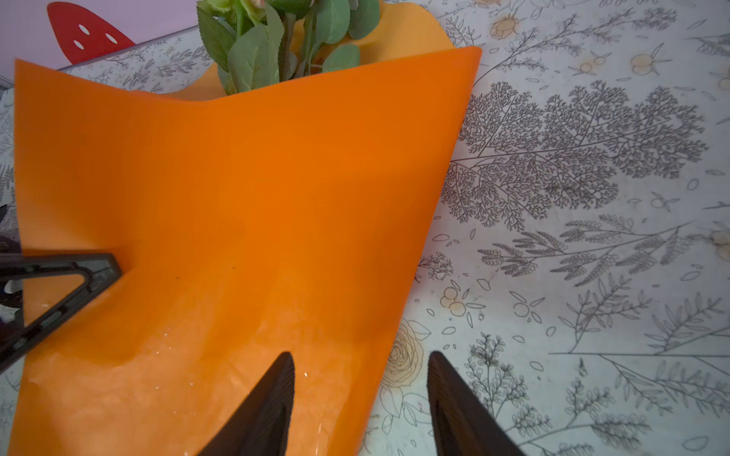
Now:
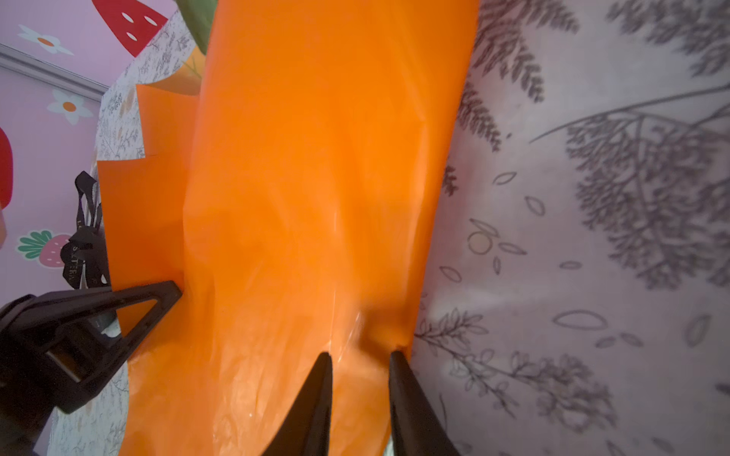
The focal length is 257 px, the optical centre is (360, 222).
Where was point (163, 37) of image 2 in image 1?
[135, 59]
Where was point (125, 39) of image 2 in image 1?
[68, 45]
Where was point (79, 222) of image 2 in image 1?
out of view
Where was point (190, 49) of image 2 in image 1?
[178, 79]
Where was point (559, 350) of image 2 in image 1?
[435, 251]
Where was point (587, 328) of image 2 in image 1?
[444, 240]
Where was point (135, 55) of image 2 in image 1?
[74, 61]
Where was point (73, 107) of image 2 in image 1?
out of view
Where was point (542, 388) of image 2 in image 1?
[430, 267]
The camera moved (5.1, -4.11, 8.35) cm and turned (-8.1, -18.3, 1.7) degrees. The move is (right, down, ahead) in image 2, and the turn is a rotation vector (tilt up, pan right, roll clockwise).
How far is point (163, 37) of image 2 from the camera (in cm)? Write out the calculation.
Same point in image 1: (135, 59)
Lens distortion: small, but non-square pixels can throw off triangulation
Estimated depth ≈ 32.8 cm
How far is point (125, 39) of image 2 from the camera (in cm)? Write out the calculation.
Same point in image 1: (68, 45)
Lens distortion: small, but non-square pixels can throw off triangulation
Estimated depth ≈ 42.0 cm
